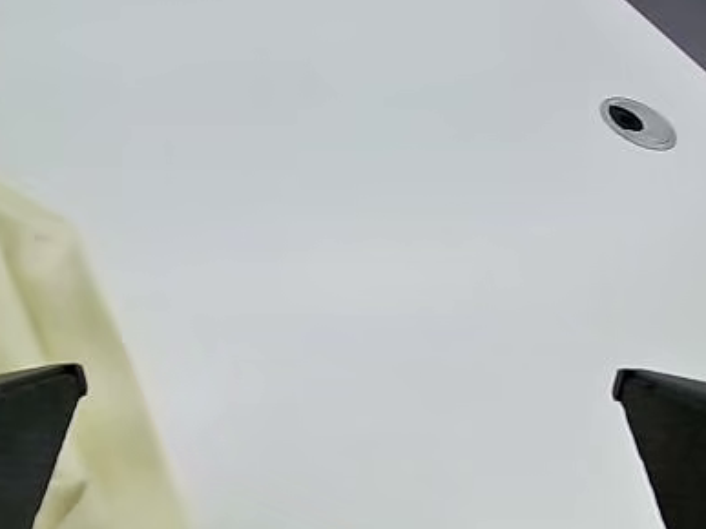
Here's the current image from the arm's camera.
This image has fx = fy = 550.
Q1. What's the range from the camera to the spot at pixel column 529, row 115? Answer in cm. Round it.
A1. 40 centimeters

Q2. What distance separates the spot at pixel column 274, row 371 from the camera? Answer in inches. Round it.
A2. 9 inches

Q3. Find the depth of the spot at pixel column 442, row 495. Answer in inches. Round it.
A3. 8 inches

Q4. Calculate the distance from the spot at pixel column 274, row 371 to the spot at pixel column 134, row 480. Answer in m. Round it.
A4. 0.07 meters

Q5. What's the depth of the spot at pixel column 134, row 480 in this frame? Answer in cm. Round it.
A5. 17 centimeters

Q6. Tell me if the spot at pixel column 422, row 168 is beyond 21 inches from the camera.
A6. No

